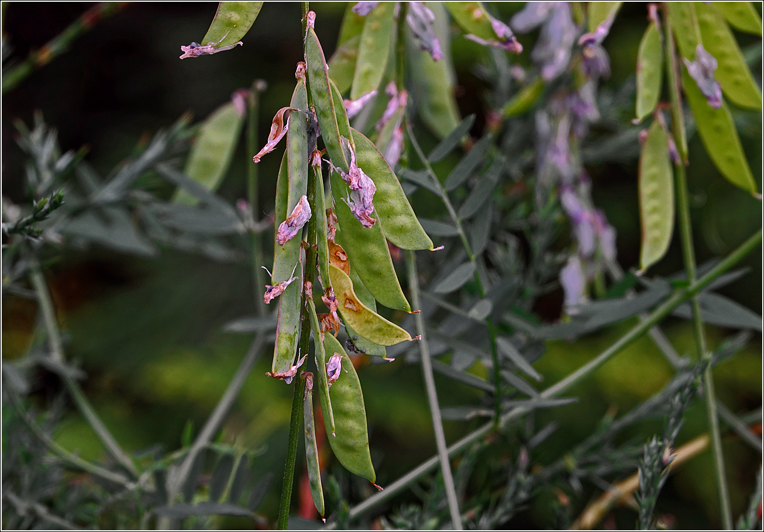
Question: the depth at the purple flower located at <705, 75>?
Answer: That's 125 millimetres.

Question: Distance of the spot at <287, 329> from the lens?
Answer: I'd estimate 89 millimetres.

Question: I need to know if the plant stalk located at <691, 277> is closer than 200 millimetres to the camera. Write 1 for yes and 0 for no.
Answer: 1

Question: I want to know how far the green seed pod located at <654, 196> is from the plant stalk located at <691, 277>.
Answer: About 15 millimetres, straight-line.

Question: Determine whether the spot at <340, 178> is positioned farther from the camera than the green seed pod located at <654, 196>. Write 1 for yes and 0 for no.
Answer: 0

Question: What's the camera's distance to the spot at <715, 137>?
Answer: Roughly 134 millimetres from the viewpoint.

Question: Tell me how far it is between the purple flower located at <705, 75> and the spot at <340, 178>.
Answer: About 69 millimetres apart.

